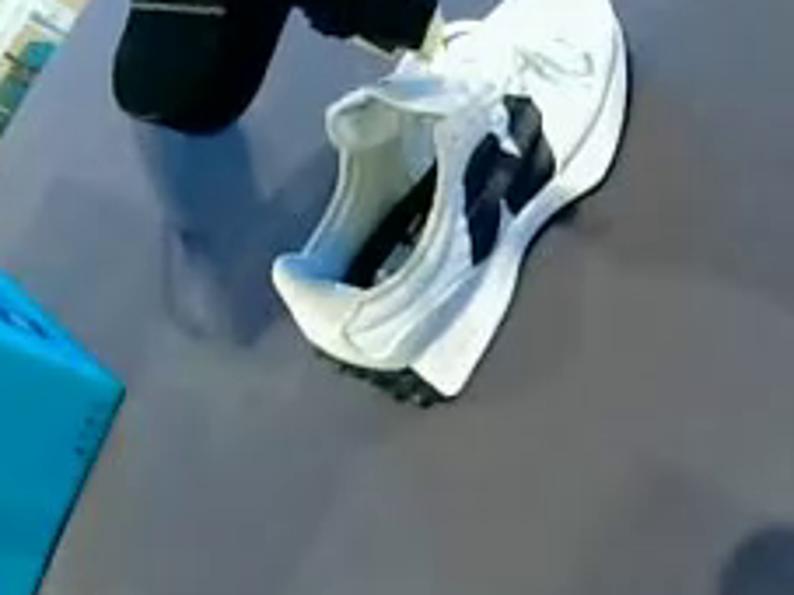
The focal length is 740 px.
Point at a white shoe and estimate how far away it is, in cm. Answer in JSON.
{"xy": [484, 134], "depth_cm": 37.8}
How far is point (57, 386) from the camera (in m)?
0.54
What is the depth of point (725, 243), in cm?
37.6
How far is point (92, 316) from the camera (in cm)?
66.0
